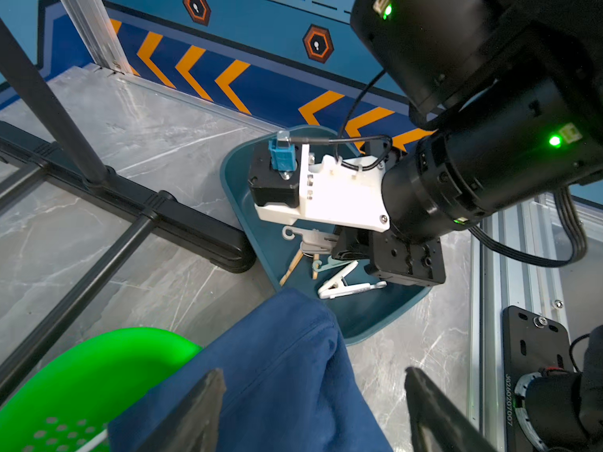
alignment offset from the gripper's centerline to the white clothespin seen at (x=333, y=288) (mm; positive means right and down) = (19, 101)
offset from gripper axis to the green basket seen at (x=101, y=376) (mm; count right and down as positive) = (-144, 73)
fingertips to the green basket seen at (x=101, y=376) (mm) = 171
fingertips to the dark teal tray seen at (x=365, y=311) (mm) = 213
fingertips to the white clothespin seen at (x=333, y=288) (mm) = 207
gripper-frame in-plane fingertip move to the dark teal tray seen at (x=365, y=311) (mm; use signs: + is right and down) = (55, 121)
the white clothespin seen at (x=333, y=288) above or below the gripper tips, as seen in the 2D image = above
